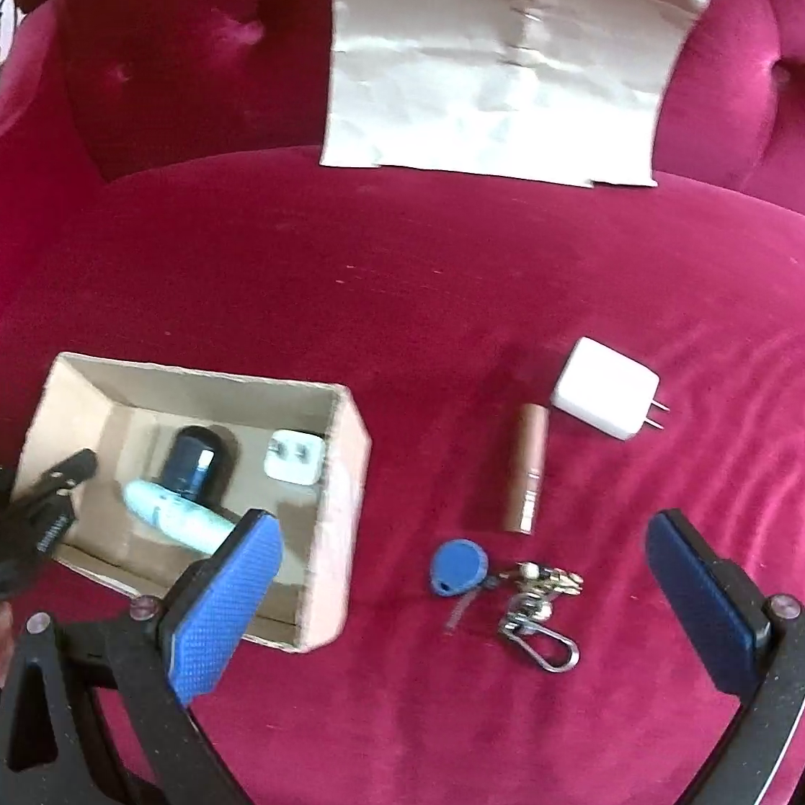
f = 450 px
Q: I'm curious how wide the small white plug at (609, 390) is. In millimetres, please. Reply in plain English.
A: Something like 54 mm.
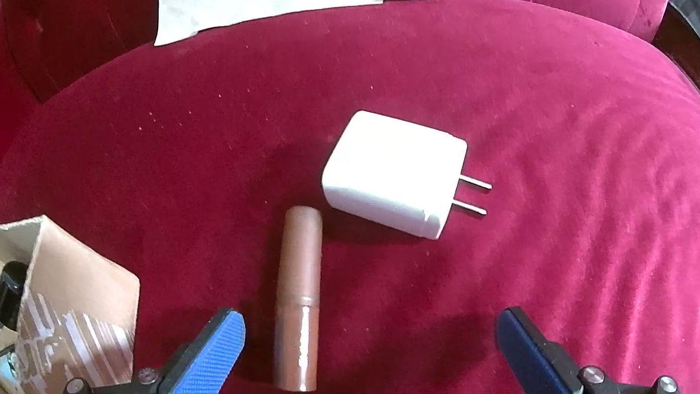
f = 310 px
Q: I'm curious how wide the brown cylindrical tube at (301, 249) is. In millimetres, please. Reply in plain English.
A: Something like 16 mm.
